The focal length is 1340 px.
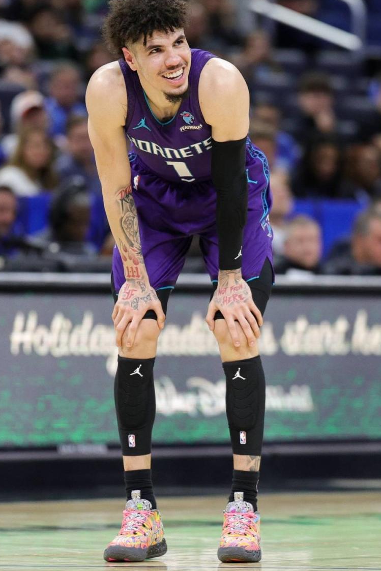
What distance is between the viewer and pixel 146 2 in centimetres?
415

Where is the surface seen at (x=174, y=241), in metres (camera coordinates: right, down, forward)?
(-0.05, -0.15, 4.50)

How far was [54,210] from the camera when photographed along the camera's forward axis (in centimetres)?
790

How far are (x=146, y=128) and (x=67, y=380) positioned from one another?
2508mm

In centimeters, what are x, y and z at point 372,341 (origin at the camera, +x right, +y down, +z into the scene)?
(97, 30, 715)

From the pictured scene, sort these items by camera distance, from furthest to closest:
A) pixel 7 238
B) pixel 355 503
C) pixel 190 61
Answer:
pixel 7 238 > pixel 355 503 > pixel 190 61

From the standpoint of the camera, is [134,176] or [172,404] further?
[172,404]

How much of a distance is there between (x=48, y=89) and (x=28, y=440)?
16.0ft

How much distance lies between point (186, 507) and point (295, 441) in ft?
3.47

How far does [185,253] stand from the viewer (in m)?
4.55

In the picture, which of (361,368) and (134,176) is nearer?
(134,176)

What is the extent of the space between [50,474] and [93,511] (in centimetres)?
58

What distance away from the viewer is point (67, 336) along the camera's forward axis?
21.4ft

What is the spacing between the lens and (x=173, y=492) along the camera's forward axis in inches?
262

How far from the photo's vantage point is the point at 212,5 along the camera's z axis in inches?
493

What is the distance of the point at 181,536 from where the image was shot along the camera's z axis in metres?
5.00

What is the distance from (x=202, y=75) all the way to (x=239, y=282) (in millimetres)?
671

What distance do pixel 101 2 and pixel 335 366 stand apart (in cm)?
615

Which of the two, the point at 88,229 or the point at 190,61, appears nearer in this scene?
the point at 190,61

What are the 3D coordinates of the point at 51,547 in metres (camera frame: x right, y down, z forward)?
(-0.47, 0.90, 4.56)

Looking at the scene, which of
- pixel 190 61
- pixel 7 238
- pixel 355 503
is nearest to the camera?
pixel 190 61

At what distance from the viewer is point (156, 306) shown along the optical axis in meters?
4.30

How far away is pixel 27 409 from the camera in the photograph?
6403 mm
